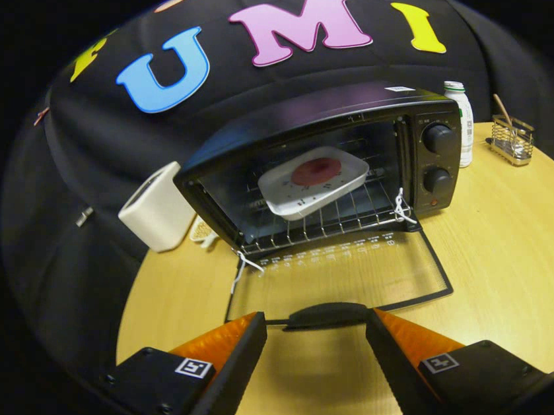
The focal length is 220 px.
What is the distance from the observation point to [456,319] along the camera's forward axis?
0.454ft

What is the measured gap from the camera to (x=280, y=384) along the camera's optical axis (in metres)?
0.166

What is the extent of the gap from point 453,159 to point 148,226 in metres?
0.574

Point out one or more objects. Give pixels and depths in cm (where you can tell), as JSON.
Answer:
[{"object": "white box", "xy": [155, 210], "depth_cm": 44.1}, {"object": "wooden table", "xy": [521, 245]}]

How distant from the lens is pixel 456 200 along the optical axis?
263mm

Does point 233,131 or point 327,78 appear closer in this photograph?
point 233,131

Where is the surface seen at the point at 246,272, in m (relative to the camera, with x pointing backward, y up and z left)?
(-0.338, -0.121, 0.053)

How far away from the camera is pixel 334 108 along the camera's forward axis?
0.197m

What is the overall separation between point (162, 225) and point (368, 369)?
498mm

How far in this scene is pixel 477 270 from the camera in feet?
0.541

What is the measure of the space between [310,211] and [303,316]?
0.494 feet

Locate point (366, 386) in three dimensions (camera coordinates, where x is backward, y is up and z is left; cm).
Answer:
(-12.8, -20.5, -7.9)

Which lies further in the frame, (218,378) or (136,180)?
(136,180)

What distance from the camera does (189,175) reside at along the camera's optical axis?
237 mm

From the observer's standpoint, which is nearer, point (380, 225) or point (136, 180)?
point (380, 225)

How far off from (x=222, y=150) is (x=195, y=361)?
217 millimetres

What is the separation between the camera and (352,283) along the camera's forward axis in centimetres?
24.3

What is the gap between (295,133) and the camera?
0.190m
